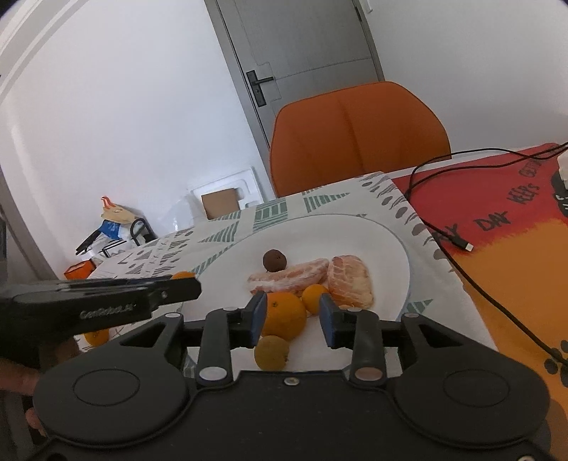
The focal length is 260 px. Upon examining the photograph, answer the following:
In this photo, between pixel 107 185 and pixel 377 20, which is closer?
pixel 377 20

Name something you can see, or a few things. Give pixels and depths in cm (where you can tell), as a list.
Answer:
- yellow-brown fruit [271, 353]: 15.7 cm
- red mat [497, 220]: 24.7 cm
- plate [355, 233]: 26.1 cm
- black cable [443, 233]

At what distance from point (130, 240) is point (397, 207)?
6.063 ft

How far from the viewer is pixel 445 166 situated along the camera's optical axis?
1.337 feet

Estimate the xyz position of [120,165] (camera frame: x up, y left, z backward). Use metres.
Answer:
(0.508, 1.250, -1.600)

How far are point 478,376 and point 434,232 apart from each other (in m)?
0.258

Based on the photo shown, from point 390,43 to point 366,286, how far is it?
142.3cm

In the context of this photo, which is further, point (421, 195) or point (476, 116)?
point (476, 116)

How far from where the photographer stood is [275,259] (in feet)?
0.916

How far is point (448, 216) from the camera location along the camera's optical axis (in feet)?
0.947

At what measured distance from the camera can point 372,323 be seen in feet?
0.278

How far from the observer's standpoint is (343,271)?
227 mm

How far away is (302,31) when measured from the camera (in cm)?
122.8

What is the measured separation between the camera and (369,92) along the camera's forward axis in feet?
2.097

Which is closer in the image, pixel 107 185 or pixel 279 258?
pixel 279 258

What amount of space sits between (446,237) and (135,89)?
1906 millimetres

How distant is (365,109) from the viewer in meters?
0.646

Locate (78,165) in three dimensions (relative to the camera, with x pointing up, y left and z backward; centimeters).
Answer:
(55.9, 170.9, -155.9)
